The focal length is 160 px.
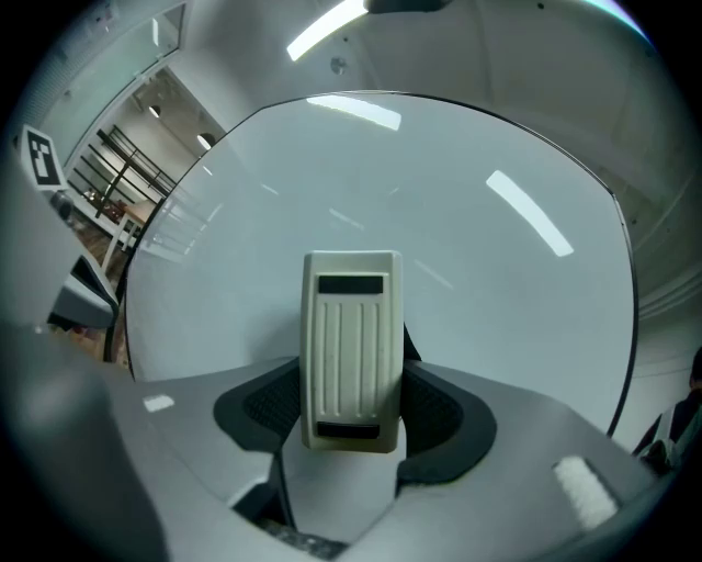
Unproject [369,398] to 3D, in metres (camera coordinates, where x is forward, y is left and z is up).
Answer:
(0.078, -0.009, -0.065)

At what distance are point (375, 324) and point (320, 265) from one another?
0.04 m

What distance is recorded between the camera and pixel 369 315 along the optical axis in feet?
0.28

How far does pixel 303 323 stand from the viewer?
9.0cm

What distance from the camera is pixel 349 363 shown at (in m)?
0.08

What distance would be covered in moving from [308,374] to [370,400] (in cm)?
3.7

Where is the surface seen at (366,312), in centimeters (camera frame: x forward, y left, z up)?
(8.8, -0.8, -1.8)

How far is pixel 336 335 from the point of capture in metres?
0.09

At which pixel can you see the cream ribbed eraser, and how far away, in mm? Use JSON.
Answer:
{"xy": [351, 347], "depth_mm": 84}

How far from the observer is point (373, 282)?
0.09 meters

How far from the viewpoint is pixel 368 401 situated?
78mm

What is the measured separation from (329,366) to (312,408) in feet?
0.10

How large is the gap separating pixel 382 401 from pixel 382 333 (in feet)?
0.13

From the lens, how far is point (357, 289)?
0.297 feet

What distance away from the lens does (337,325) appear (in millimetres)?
87
